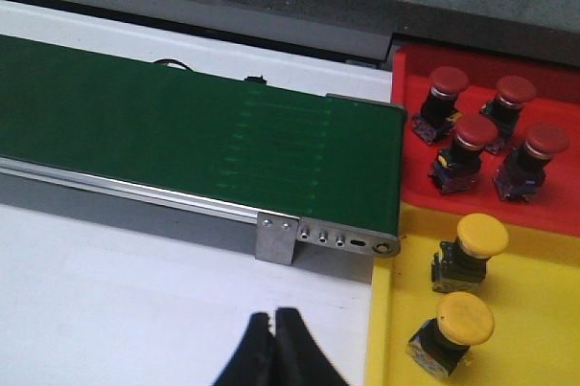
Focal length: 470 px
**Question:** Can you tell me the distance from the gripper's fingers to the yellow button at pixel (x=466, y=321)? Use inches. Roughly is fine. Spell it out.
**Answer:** ten inches

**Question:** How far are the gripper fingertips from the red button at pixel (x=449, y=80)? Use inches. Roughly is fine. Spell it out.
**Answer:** seventeen inches

